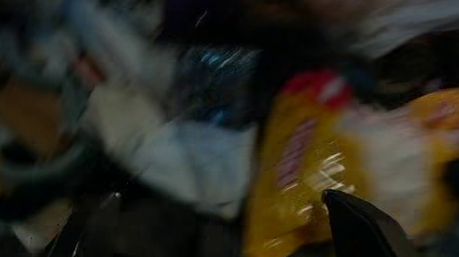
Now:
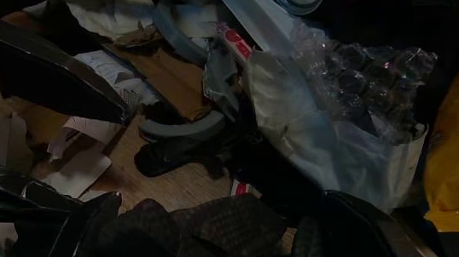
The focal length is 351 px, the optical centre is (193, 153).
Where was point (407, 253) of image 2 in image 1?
on the gripper
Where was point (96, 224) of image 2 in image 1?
on the gripper
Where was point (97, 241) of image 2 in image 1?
on the gripper
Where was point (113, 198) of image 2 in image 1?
on the gripper
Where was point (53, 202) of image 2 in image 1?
on the gripper
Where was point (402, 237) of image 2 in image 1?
on the gripper
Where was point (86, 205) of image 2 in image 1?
on the gripper
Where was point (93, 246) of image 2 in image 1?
on the gripper
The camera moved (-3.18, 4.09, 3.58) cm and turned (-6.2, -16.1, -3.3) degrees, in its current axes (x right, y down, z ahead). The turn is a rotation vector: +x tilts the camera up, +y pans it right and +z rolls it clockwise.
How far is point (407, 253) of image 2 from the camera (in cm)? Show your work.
Match in image 1: it moves with the camera, so can't triangulate
Depth: about 7.2 cm
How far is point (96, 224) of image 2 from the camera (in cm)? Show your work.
Match in image 1: it moves with the camera, so can't triangulate
Depth: about 8.6 cm
